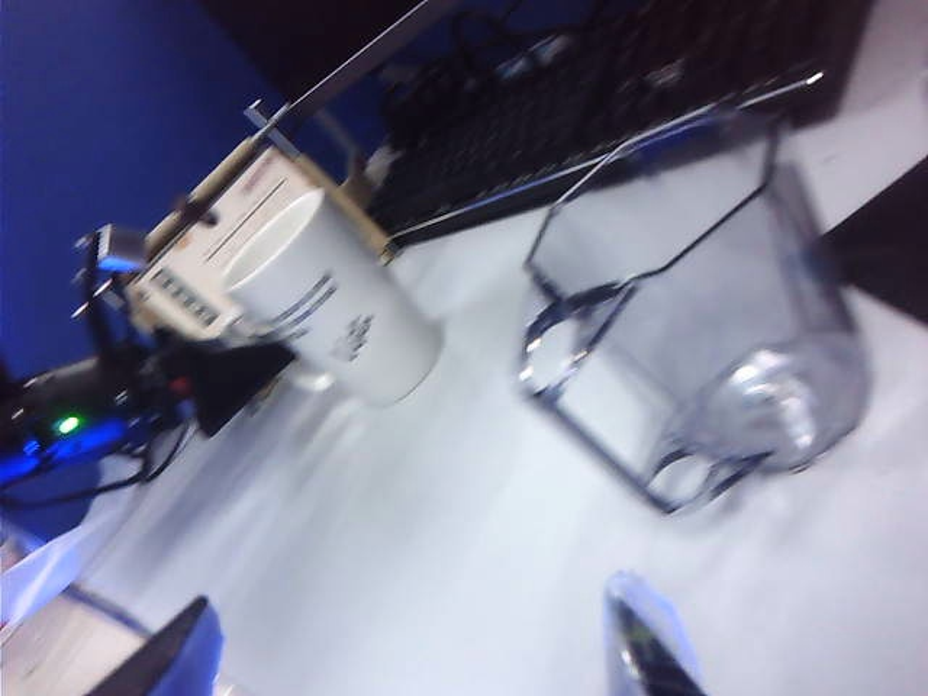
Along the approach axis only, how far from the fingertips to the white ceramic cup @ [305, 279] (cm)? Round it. 26
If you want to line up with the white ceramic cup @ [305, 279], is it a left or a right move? left
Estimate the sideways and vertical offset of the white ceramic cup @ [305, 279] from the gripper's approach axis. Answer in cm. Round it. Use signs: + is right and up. -9, -8
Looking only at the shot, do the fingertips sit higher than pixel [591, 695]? yes
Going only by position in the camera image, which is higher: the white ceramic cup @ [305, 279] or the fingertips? the white ceramic cup @ [305, 279]
